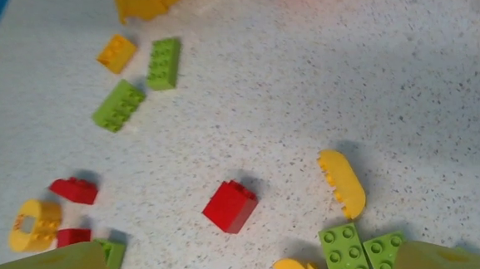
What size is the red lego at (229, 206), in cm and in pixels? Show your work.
True size ≈ 4.2 cm
Opposite edges: (217, 225), (244, 187)
Apparent size = √((244 − 217)² + (225 − 187)²) = 47 px
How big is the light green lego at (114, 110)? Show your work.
True size ≈ 6.1 cm
Opposite edges: (102, 126), (134, 87)
Apparent size = √((134 − 102)² + (126 − 87)²) = 50 px
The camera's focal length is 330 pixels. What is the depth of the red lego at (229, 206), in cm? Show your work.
Distance from the camera = focal length × true size ÷ apparent size = 330 × 4.2 ÷ 47 = 29.5 cm
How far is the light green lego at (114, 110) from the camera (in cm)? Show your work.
Distance from the camera = focal length × true size ÷ apparent size = 330 × 6.1 ÷ 50 = 40.3 cm
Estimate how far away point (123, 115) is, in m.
0.408
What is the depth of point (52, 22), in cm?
54.7
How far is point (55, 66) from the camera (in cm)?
51.0
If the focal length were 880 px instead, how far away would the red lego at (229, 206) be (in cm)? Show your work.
Distance from the camera = focal length × true size ÷ apparent size = 880 × 4.2 ÷ 47 = 78.6 cm
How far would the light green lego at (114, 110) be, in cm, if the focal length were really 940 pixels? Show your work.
Distance from the camera = focal length × true size ÷ apparent size = 940 × 6.1 ÷ 50 = 114.7 cm
